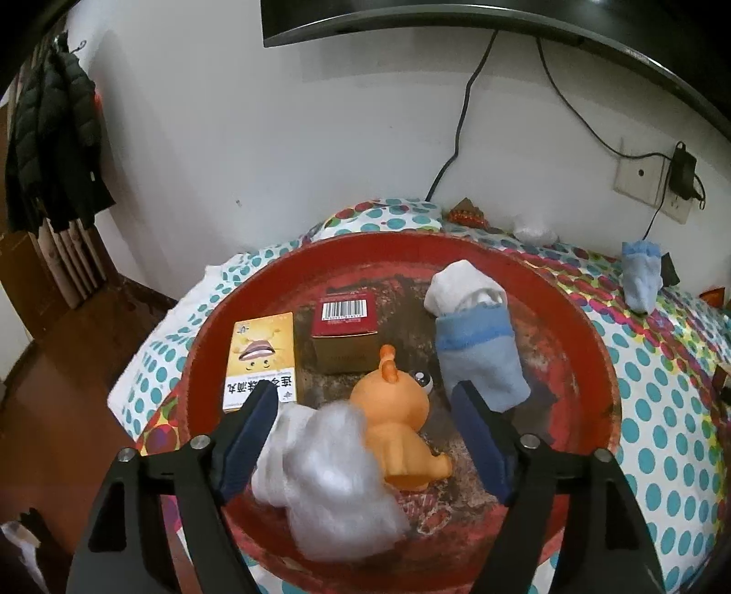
For the red-topped box seen at (346, 318), the width is 0.044 metres.
Seen from the camera, the red-topped box seen at (346, 318) lies at a depth of 0.192 metres.
From the viewpoint of this photo, the yellow box seen at (262, 343) is 0.197 metres away.
